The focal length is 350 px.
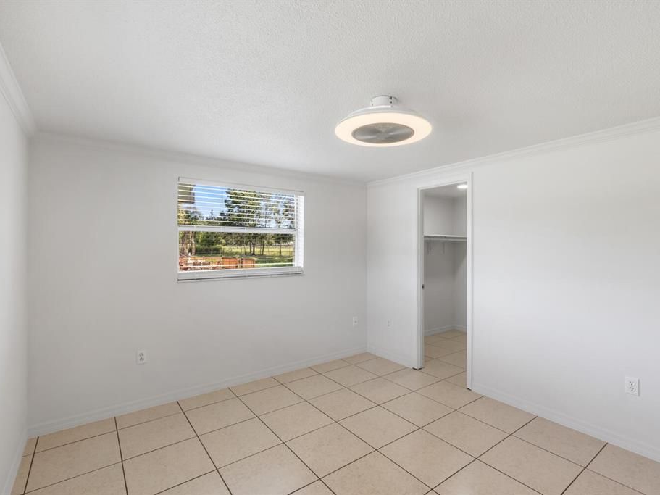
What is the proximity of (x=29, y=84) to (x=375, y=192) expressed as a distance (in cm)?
347

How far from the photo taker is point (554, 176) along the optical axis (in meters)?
2.83

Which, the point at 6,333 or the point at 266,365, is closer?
the point at 6,333

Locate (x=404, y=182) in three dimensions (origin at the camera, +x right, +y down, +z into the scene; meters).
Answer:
(0.89, -0.78, 4.17)

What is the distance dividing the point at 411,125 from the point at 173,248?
2.43 meters

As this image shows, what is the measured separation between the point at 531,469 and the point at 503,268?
1.61 m

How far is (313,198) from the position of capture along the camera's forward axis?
4.22 metres

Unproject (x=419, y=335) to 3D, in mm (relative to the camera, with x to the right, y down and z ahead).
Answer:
(1051, 1020, 4070)

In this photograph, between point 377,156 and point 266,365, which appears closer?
point 377,156

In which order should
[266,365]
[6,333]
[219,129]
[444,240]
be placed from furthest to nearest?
[444,240] → [266,365] → [219,129] → [6,333]

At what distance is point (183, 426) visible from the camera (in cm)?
284

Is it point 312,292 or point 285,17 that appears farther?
point 312,292

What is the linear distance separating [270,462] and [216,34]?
2471 mm

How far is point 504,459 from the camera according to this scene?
2.33 metres

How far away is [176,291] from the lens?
3311 millimetres

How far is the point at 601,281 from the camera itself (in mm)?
2574

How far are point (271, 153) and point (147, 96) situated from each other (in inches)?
50.4

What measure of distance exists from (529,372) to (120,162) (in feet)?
12.9

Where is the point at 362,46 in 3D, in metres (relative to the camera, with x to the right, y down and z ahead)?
(0.14, -0.87, 1.52)

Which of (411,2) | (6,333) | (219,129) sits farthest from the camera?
(219,129)

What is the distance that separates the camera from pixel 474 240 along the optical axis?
3.44 meters

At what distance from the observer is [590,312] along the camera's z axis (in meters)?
2.63

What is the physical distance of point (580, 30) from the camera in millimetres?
1383
